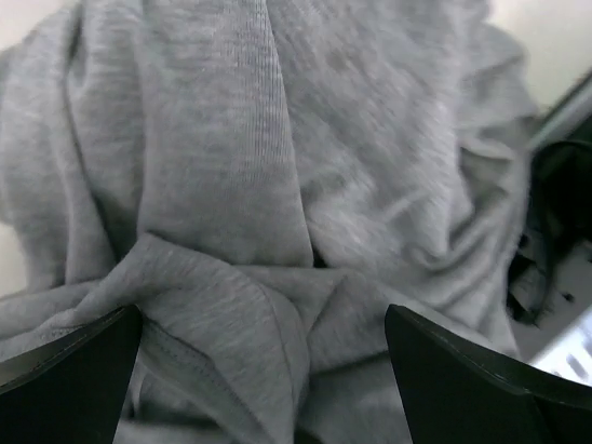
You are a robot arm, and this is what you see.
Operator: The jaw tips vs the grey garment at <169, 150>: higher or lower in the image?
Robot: Lower
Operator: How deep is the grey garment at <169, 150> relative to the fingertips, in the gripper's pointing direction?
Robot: ~0.6 inches
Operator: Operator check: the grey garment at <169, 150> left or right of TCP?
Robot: Left
